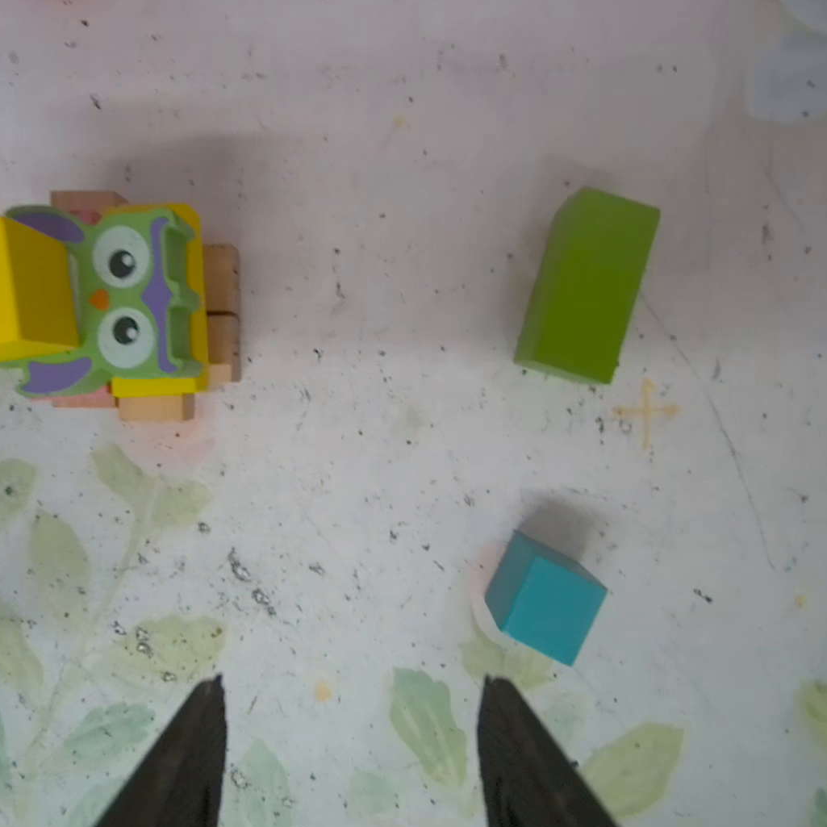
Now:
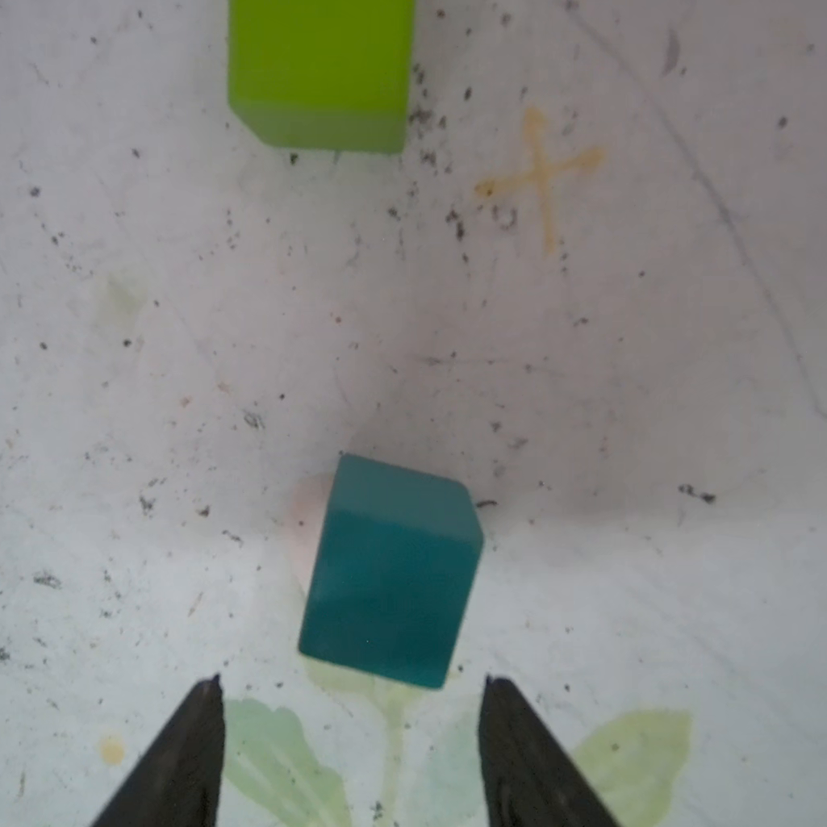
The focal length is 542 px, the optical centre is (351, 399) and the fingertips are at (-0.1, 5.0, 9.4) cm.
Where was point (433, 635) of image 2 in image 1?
[568, 644]
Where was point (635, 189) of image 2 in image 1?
[691, 429]
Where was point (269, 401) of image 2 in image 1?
[480, 492]
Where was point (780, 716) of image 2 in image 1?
[734, 741]
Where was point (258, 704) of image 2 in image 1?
[426, 676]
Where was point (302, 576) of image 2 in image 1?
[474, 599]
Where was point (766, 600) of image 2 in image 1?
[732, 666]
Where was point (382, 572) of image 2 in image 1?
[553, 595]
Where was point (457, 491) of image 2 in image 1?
[579, 565]
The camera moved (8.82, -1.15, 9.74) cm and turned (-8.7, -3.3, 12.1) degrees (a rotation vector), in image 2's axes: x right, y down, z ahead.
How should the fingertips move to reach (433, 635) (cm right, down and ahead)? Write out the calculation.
Match in image 1: (568, 644)
Lens distortion: small
With the camera's turn undone = (568, 644) rotated by (8.7, 3.3, -12.1) degrees = (631, 504)
Shift in x = 631 - 433 = 198 px
Pixels from centre = 631 - 351 = 280 px
Depth = (focal length * move right - pixels from centre * move ahead) / shift = (542 * 8.82 - 280 * 9.74) / 198 = (4780.44 - 2727.2) / 198 = 2053.24 / 198 = 10.4 cm
Right of the camera ≈ 1.6 cm
Down from the camera ≈ 4.2 cm
From the fingertips = (right, down, depth) - fingertips = (1.6, 4.2, 10.4) - (-0.1, 5.0, 9.4) = (1.7, -0.8, 1.0) cm
Between the fingers? maybe
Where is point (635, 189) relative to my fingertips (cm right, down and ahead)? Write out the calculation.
Match in image 1: (691, 429)
Lens distortion: small
With the camera's turn undone = (691, 429) rotated by (8.7, 3.3, -12.1) degrees = (731, 267)
Shift in x = 731 - 635 = 96 px
Pixels from centre = 731 - 351 = 380 px
Depth = (focal length * move right - pixels from centre * move ahead) / shift = (542 * 8.82 - 380 * 9.74) / 96 = (4780.44 - 3701.2) / 96 = 1079.24 / 96 = 11.2 cm
Right of the camera ≈ 5.9 cm
Down from the camera ≈ -4.1 cm
From the fingertips = (right, down, depth) - fingertips = (5.9, -4.1, 11.2) - (-0.1, 5.0, 9.4) = (6.0, -9.1, 1.8) cm
Between the fingers? no
